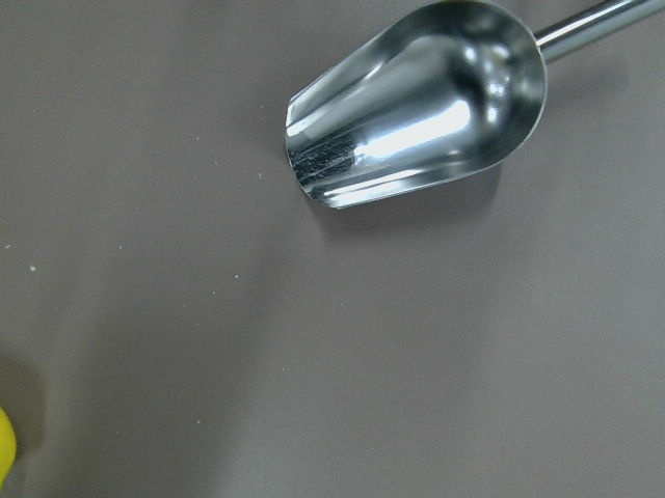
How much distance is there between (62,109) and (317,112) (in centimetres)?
15.3

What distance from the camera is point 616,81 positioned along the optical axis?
30.6 cm

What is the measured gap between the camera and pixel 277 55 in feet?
0.972

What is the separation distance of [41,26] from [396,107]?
220 mm

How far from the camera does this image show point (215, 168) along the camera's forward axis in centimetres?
28.9

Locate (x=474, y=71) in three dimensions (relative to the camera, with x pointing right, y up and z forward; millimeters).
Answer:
(79, 99, 269)

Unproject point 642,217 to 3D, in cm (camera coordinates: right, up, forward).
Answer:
(19.3, 1.9, 30.0)

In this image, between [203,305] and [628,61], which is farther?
[628,61]

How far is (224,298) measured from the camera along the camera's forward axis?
0.930ft

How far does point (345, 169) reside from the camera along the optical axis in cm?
28.0

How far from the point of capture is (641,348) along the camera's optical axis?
0.294 meters

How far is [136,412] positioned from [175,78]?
19.9 centimetres

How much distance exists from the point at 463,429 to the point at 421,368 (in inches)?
1.71

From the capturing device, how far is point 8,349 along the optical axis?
27.5 cm

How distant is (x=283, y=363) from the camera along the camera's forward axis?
0.282 metres

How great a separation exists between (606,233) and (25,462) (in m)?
0.369

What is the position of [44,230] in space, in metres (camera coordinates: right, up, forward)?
(-0.170, 0.010, 0.281)

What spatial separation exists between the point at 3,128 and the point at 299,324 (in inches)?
8.31

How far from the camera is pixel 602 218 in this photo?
299 mm

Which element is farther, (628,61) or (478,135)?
(628,61)
